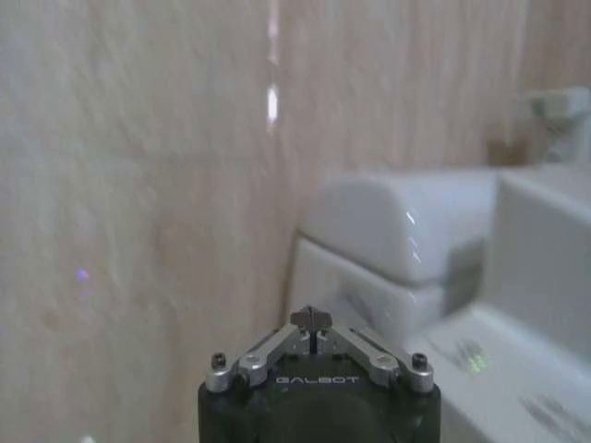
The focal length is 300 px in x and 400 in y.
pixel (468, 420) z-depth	0.126 meters
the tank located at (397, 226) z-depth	0.227 meters
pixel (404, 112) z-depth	0.480 meters
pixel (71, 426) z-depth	0.251 meters
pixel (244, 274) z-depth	0.335 meters
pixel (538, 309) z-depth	0.170 meters
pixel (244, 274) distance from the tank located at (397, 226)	0.180 meters
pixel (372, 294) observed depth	0.239 meters
